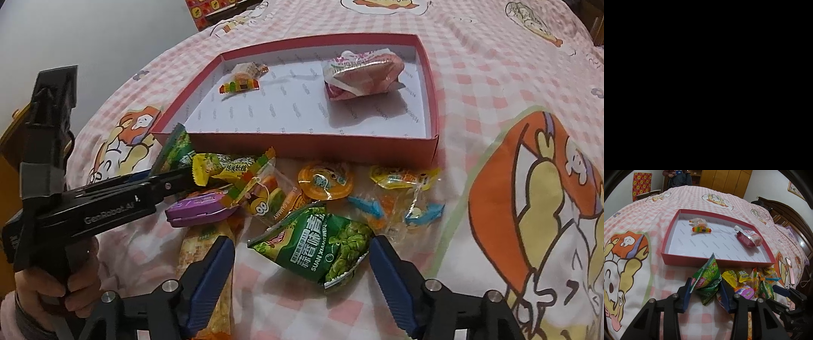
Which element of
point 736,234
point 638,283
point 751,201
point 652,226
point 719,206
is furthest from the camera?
point 751,201

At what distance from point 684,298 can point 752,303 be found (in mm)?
71

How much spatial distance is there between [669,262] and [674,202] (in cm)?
40.7

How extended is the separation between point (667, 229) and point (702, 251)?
0.082m

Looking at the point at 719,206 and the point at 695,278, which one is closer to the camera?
the point at 695,278

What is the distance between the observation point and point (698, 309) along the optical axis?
4.06 inches

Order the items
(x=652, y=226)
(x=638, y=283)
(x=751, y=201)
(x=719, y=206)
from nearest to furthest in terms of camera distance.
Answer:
(x=638, y=283), (x=652, y=226), (x=719, y=206), (x=751, y=201)

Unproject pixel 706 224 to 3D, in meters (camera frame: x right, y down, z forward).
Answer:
(-0.004, -0.077, 0.193)

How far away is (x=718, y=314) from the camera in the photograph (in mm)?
103

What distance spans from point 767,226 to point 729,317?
939 millimetres

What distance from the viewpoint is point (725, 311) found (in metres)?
0.108

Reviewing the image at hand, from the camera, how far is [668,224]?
182 mm

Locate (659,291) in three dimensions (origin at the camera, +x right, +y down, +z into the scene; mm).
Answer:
(-78, 56, 100)

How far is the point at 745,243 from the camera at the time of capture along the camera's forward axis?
0.685ft

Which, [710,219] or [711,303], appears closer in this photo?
[711,303]

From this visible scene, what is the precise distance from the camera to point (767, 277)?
156 millimetres

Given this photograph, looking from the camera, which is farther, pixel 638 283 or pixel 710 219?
pixel 710 219

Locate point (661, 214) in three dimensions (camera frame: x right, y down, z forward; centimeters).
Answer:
(-14.6, -13.2, 20.1)

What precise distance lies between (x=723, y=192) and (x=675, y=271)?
298.9 cm

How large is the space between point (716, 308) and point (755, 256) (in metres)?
0.173

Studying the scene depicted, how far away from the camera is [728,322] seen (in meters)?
0.093

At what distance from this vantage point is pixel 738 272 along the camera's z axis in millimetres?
136

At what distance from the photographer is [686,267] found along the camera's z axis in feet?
0.451
